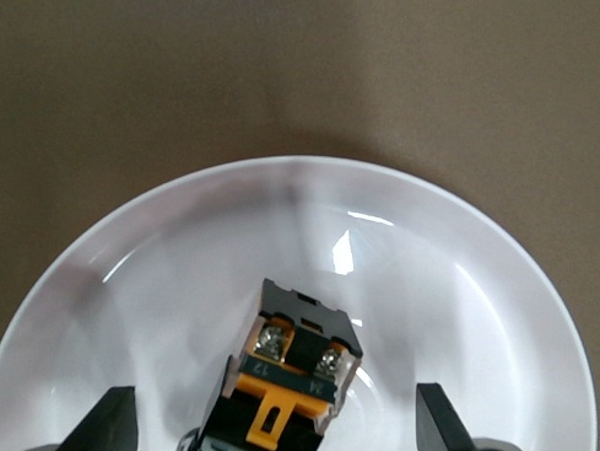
Along the camera's viewing axis, the point at (431, 332) is 15.1 cm out.
The camera is separated from the point at (512, 92) by 14.5 cm.
In camera coordinates, the point at (183, 417) has a depth of 15.1 cm.
Going straight from the point at (511, 162) to the point at (177, 370) covers 12.4 cm.
